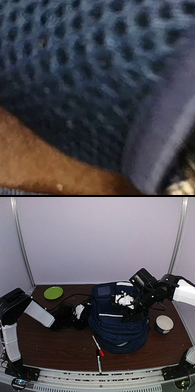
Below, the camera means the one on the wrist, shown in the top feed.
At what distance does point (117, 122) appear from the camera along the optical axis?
2.28 inches

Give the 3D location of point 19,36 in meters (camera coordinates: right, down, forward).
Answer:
(-0.014, -0.011, 0.060)

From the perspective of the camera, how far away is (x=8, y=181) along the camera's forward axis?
114 mm

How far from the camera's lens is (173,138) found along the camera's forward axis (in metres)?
0.052

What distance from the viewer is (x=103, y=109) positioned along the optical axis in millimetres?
58

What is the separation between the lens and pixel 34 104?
6.4cm

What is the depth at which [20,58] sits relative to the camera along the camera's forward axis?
60 mm

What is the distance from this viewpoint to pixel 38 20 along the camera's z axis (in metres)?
0.058

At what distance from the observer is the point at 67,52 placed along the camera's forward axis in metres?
0.056

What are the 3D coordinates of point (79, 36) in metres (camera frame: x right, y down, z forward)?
(-0.003, -0.010, 0.055)

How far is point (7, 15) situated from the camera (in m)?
0.060

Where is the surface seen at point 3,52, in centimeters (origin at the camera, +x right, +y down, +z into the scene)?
(-1.7, -0.8, 6.1)
